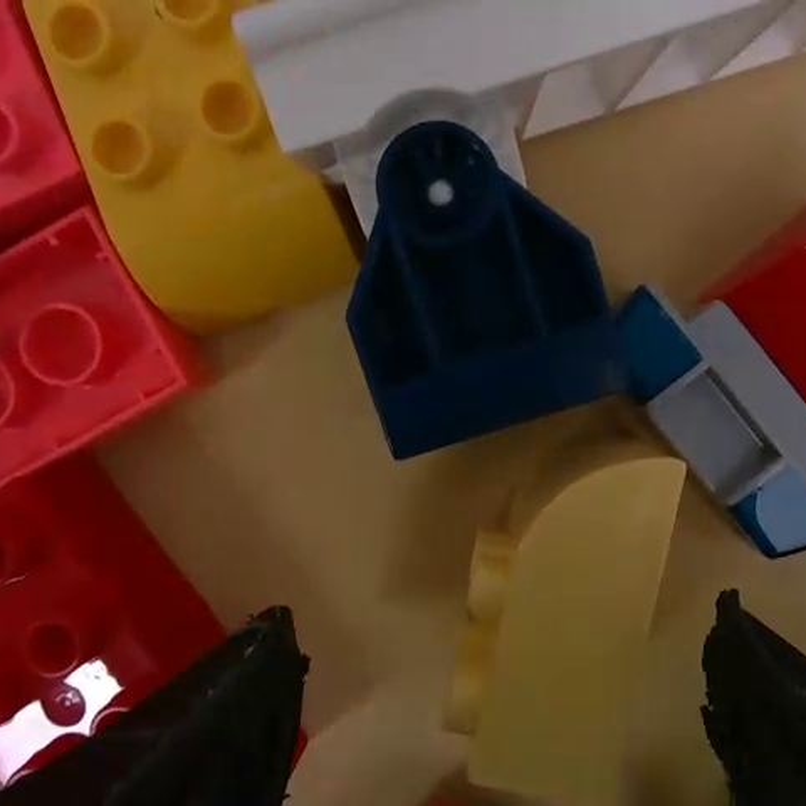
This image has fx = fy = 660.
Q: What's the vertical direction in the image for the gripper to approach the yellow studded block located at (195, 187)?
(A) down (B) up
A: (B)
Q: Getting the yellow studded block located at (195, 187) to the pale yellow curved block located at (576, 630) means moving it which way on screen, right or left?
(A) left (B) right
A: (B)
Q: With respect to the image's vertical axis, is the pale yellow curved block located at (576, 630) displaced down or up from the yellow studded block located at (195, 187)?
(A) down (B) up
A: (A)
